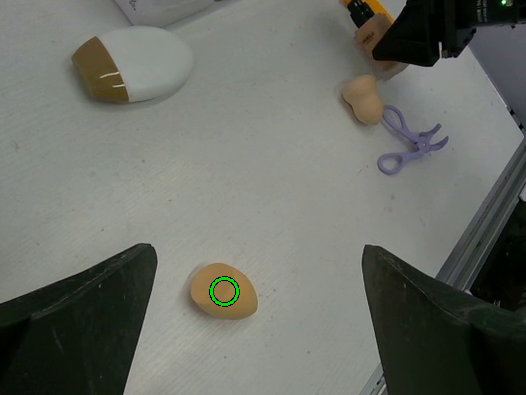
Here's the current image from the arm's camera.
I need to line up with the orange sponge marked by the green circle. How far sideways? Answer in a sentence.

The lateral shift required before the jaws line up with the orange sponge marked by the green circle is 30 mm to the left.

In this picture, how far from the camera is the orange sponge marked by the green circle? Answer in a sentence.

In this image, the depth of the orange sponge marked by the green circle is roughly 283 mm.

